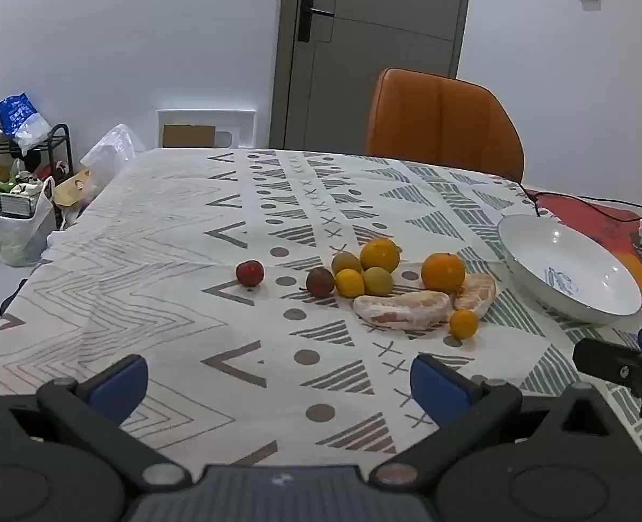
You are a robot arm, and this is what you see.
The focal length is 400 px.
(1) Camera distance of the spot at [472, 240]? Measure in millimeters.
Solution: 477 millimeters
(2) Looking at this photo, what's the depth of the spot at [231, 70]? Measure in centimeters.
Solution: 161.7 centimeters
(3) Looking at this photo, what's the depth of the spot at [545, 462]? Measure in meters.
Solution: 0.058 meters
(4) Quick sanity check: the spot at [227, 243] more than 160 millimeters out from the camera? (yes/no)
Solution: yes
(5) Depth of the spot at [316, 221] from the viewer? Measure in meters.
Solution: 0.440 meters
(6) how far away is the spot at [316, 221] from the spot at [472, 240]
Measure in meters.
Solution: 0.201 meters
